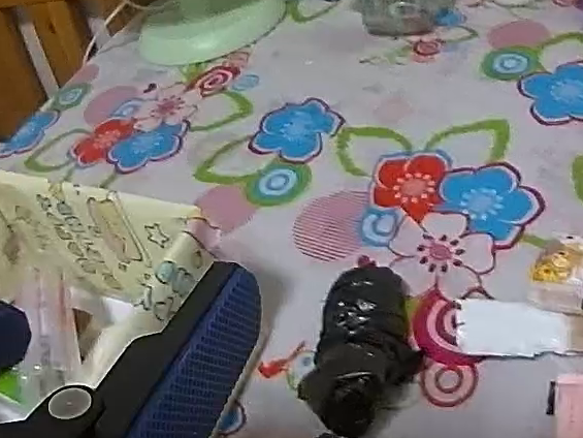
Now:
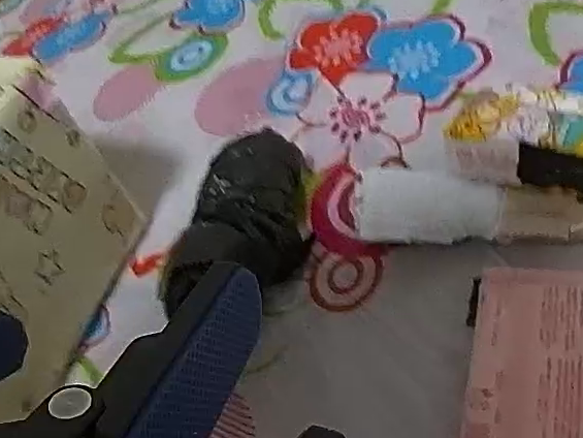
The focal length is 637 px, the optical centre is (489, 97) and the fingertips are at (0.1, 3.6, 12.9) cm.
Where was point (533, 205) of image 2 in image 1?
out of view
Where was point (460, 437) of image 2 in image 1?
out of view
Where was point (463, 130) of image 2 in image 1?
[543, 275]
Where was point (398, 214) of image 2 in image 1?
[491, 335]
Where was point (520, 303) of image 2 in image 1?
out of view
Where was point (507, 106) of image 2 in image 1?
[573, 256]
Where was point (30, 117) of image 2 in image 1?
[199, 256]
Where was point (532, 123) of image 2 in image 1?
out of view
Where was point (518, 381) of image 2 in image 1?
out of view
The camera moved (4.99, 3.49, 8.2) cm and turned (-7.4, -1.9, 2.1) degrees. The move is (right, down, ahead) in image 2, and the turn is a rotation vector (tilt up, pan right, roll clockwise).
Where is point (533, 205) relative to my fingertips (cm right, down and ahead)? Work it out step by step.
Match in image 1: out of view, so can't triangulate
Depth by eye ≈ 23.5 cm
Right of the camera = (x - centre x) · depth / focal length = (533 - 489) · 23.5 / 637 = 1.6 cm
Down from the camera = (y - centre y) · depth / focal length = (205 - 97) · 23.5 / 637 = 4.0 cm
Offset = (right, down, depth) - fingertips = (1.6, 4.0, 23.5) - (0.1, 3.6, 12.9) = (1.5, 0.4, 10.6) cm
Between the fingers? no
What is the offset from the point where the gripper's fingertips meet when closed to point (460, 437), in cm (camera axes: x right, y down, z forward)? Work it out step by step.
Match in image 1: out of view, so can't triangulate
Depth by eye ≈ 17.4 cm
Right of the camera ≈ -0.9 cm
Down from the camera ≈ 10.3 cm
Offset = (right, down, depth) - fingertips = (-0.9, 10.3, 17.4) - (0.1, 3.6, 12.9) = (-1.0, 6.7, 4.5) cm
Between the fingers? no
